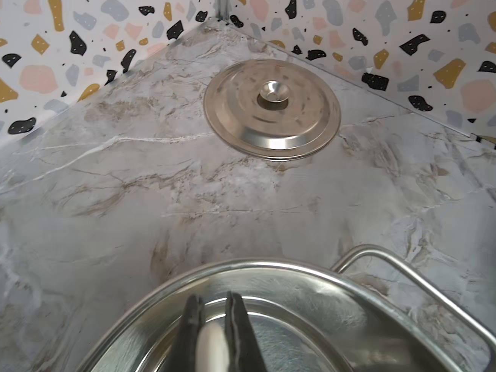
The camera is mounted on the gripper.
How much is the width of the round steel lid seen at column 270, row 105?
The width across the round steel lid seen at column 270, row 105 works out to 26.0 centimetres.
